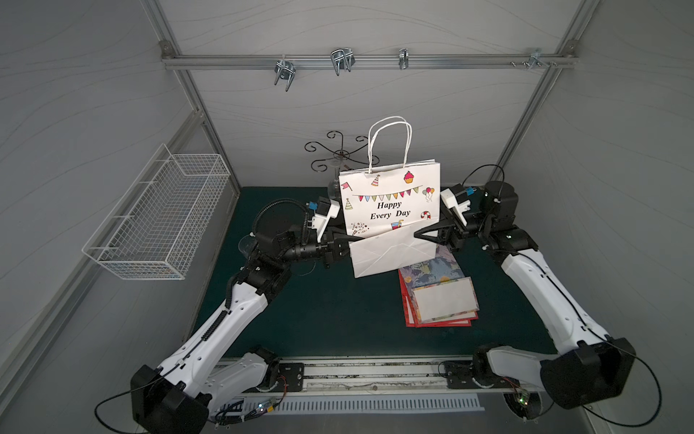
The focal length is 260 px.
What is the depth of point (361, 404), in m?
0.714
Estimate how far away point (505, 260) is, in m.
0.533
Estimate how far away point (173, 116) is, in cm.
83.9
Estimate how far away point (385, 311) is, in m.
0.875
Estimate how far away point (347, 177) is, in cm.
53.8
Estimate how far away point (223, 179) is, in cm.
79.5
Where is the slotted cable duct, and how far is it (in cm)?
(252, 404), 71.1 cm
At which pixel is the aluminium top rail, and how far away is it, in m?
(348, 63), 0.743 m
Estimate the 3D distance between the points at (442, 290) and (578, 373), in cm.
48.2
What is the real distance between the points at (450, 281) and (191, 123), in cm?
101.5
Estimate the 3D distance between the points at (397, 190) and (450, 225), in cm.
15.0
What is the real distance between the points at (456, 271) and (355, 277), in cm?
45.2
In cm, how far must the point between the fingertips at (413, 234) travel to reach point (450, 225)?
8.3
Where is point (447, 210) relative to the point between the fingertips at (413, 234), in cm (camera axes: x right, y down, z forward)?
8.0, -5.5, 0.7
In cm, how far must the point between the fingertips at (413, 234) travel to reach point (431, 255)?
10.0
